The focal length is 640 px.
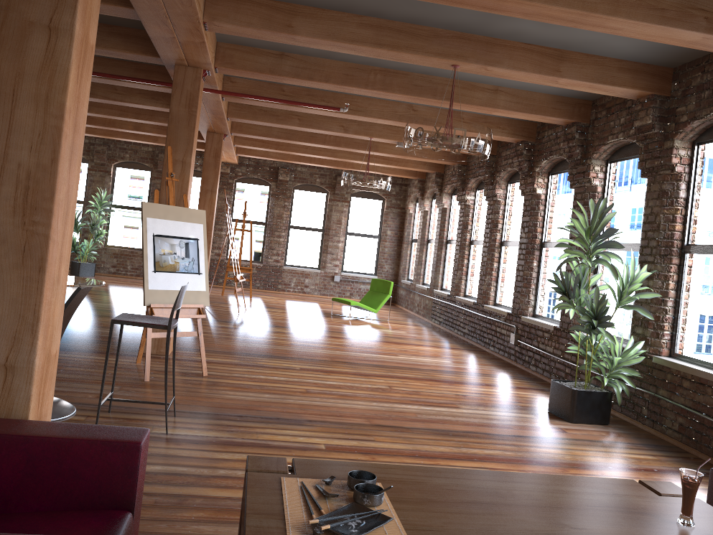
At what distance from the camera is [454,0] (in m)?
4.28

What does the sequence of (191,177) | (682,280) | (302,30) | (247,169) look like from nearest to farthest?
(302,30) → (682,280) → (191,177) → (247,169)

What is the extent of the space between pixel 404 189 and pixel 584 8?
1225cm

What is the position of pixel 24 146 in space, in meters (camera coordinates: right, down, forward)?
(-1.25, -0.46, 2.37)

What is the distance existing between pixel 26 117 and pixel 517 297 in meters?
7.64

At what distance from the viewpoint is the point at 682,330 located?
583 centimetres

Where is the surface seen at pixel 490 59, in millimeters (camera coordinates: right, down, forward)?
(1204, -1877, 5667)

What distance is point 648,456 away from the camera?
507cm

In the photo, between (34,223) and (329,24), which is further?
(329,24)

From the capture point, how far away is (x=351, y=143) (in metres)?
11.4

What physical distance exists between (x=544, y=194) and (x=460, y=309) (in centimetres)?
325

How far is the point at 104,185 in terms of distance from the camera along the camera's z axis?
50.4 ft

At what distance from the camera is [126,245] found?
51.4 feet

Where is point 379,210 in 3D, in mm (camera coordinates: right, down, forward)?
(601, -1509, 16624)

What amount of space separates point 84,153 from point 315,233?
5.94 m

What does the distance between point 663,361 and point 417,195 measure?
31.3ft

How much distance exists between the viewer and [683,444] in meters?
5.43

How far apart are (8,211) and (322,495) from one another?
156 centimetres

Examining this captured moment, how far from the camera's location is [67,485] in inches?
88.2

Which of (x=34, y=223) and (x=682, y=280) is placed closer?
(x=34, y=223)

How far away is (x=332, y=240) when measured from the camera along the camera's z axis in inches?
642

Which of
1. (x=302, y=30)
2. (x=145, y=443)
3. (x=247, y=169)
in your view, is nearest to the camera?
(x=145, y=443)

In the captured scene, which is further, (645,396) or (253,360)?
(253,360)
